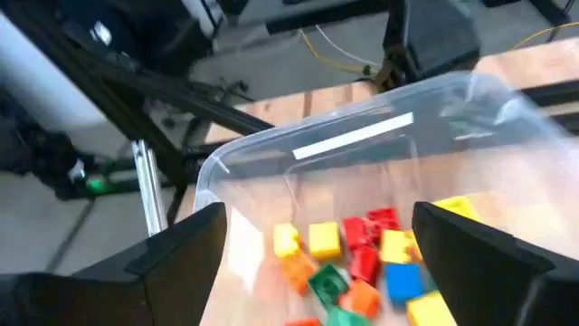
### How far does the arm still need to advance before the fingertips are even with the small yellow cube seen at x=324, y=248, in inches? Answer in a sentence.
Along where the gripper points, the separation between its tips and the small yellow cube seen at x=324, y=248 is 6.0 inches.

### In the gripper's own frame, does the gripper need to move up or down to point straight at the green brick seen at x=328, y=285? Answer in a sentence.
In the gripper frame, the vertical direction toward the green brick seen at x=328, y=285 is down.

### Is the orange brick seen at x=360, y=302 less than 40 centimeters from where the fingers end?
Yes.

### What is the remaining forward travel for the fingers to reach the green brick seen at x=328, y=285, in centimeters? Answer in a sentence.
The approach-axis offset between the TCP and the green brick seen at x=328, y=285 is 12.4 centimeters.

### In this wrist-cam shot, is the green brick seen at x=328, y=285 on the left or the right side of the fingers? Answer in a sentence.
Relative to my fingers, the green brick seen at x=328, y=285 is on my right.

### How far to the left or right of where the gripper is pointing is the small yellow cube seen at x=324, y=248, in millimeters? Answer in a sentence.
Measured sideways from the fingers, the position of the small yellow cube seen at x=324, y=248 is 19 millimeters right.

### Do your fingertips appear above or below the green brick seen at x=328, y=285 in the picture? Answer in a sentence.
The fingertips appear above the green brick seen at x=328, y=285 in the picture.

